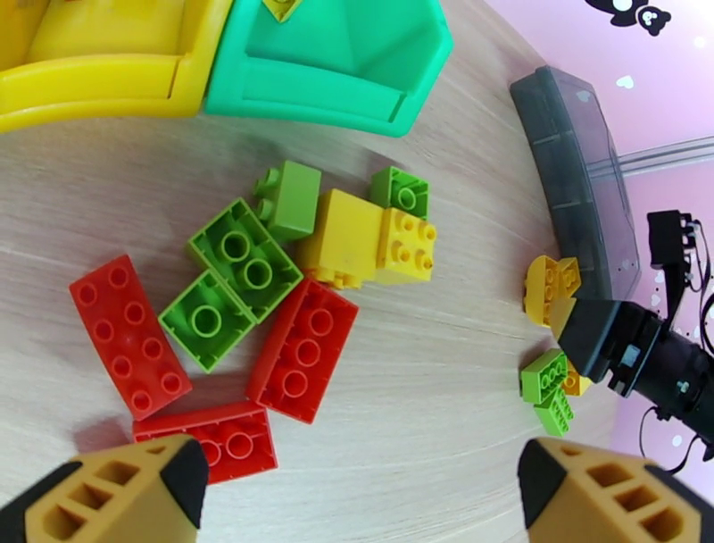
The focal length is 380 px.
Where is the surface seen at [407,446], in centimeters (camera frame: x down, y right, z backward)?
(11.1, 3.1, -23.1)

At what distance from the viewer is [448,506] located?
0.826 ft

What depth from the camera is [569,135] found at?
314mm

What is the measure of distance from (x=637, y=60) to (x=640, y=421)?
2.133 feet

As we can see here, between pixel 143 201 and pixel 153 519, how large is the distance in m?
0.143

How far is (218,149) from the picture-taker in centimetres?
17.5

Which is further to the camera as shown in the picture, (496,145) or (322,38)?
(496,145)

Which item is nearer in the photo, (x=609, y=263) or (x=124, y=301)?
(x=124, y=301)

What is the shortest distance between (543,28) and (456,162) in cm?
33.2

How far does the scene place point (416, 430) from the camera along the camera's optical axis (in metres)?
0.237

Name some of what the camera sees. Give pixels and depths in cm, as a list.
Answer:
- green bin [339, 54]: 22.0 cm

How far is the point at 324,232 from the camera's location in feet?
0.566

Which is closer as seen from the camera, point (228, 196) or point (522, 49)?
point (228, 196)

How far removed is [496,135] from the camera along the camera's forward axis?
0.322m

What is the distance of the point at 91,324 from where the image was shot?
4.70 inches

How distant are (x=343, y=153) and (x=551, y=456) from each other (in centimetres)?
19.6

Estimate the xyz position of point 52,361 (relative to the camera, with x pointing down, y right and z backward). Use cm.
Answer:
(3.7, -14.0, -12.0)

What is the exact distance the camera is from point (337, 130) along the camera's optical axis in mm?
218
